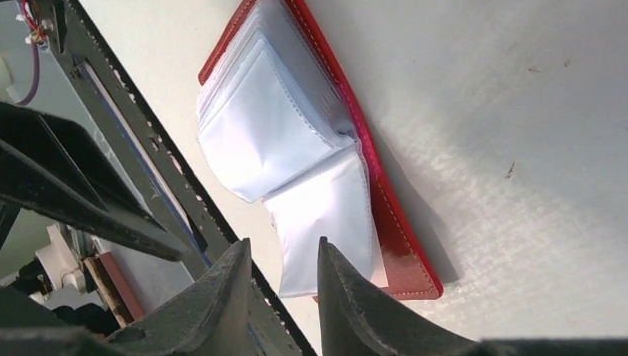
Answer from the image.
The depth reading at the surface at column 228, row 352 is 8.7 cm.
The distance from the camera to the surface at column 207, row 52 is 25.8 cm.
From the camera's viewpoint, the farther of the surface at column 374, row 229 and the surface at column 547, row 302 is the surface at column 374, row 229.
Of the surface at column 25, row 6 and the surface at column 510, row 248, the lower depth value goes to the surface at column 510, row 248.
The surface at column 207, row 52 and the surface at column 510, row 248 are 19.5 cm apart.
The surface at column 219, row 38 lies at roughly 24.3 cm from the camera.
